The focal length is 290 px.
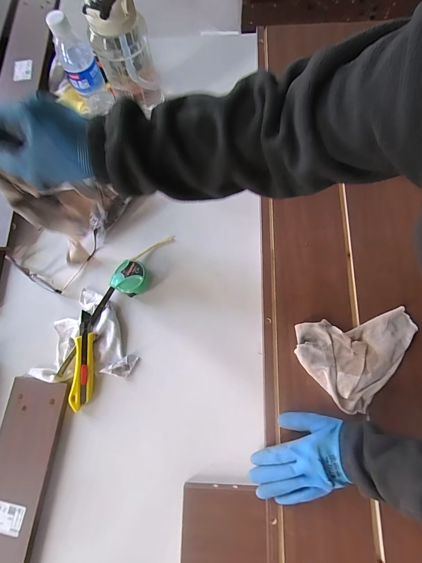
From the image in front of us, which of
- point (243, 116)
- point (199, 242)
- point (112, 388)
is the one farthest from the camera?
point (199, 242)

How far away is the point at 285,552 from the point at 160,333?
392 millimetres

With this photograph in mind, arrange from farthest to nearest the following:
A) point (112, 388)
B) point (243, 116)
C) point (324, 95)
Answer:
1. point (112, 388)
2. point (243, 116)
3. point (324, 95)

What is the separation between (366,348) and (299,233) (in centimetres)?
23.8

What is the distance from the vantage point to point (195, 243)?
0.589m

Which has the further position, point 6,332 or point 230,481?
point 6,332

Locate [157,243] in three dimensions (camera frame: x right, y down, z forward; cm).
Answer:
(-11.0, -7.7, 59.0)

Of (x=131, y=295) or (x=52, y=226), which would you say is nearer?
(x=52, y=226)

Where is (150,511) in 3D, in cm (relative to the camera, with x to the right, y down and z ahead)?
(-10.2, 39.2, 48.3)

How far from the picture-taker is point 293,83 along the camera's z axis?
28.2 cm

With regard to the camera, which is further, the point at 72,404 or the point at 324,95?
the point at 72,404

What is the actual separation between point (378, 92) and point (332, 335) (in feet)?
1.227

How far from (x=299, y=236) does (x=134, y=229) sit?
334 millimetres

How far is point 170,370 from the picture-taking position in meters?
0.529

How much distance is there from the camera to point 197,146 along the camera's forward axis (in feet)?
1.006

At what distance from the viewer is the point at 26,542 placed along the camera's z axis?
45.6 centimetres

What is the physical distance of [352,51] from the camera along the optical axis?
0.251 metres

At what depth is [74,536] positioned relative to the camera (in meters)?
0.472

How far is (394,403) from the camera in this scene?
480 millimetres

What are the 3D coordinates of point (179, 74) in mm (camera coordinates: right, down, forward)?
(-97, -642, 904)

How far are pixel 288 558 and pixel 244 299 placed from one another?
0.402 meters

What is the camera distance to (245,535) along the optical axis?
434 millimetres

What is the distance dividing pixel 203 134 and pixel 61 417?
0.518 metres
